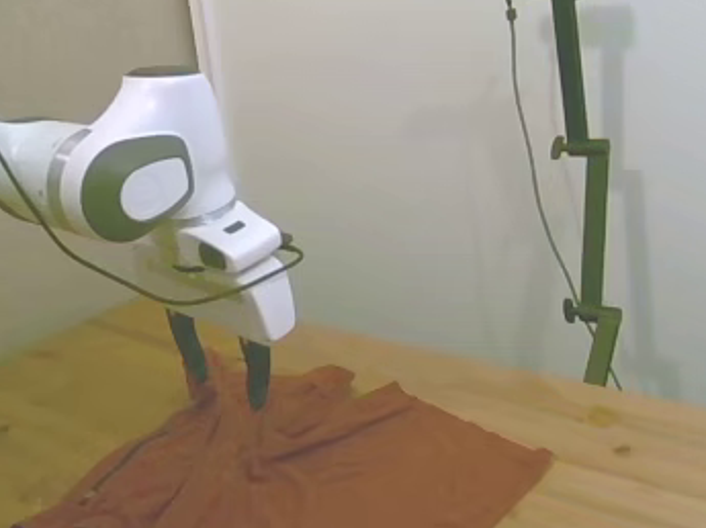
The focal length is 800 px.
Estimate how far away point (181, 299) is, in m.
0.815
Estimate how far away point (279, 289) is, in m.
0.733
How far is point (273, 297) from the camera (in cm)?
72.7
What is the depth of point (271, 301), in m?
0.726
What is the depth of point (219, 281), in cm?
75.9
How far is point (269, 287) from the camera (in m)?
0.724
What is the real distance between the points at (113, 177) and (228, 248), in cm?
13.1
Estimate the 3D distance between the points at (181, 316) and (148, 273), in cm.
5.7
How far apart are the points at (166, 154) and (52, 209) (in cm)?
10.8
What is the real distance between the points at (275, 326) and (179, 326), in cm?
15.9
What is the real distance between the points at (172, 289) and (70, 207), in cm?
19.7
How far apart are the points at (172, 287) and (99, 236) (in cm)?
17.5
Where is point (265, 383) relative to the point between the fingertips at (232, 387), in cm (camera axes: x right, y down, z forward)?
3.5, -1.3, -4.0
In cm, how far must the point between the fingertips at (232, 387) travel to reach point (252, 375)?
6.8
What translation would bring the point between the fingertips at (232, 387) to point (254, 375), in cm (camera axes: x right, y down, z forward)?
2.5, -2.6, -5.9
